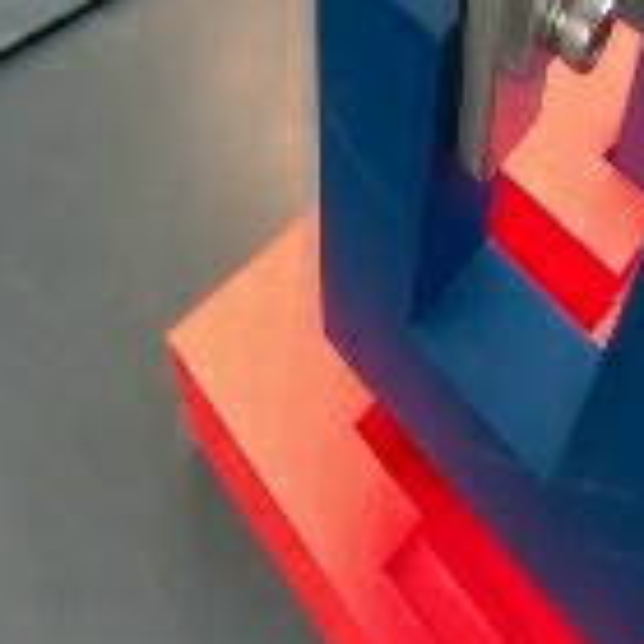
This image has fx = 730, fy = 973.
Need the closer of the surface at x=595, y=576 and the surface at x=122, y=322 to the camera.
The surface at x=595, y=576.
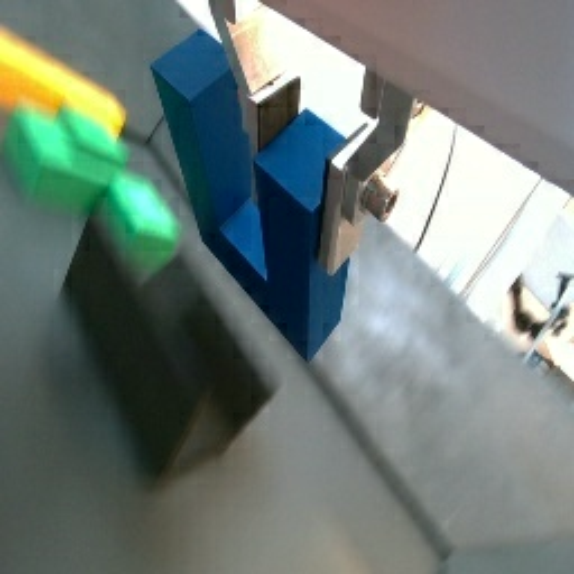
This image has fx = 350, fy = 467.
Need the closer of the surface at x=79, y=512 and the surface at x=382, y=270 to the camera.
The surface at x=79, y=512.
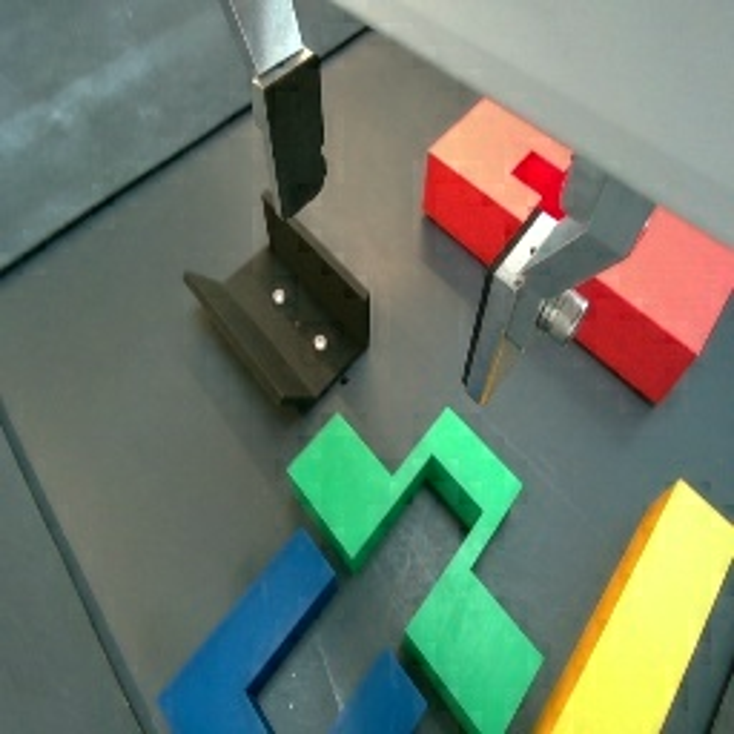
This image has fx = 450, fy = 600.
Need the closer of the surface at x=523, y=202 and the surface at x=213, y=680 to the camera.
The surface at x=213, y=680.
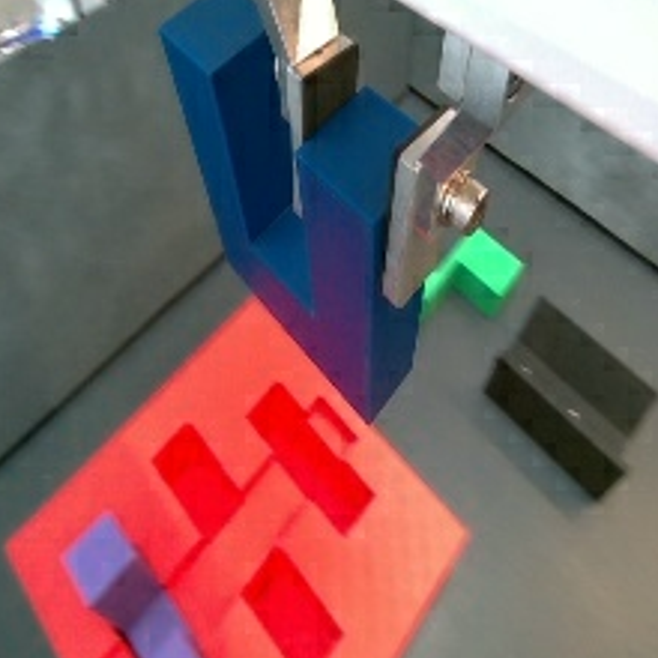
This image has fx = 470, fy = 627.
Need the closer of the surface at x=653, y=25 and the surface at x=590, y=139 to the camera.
The surface at x=653, y=25.
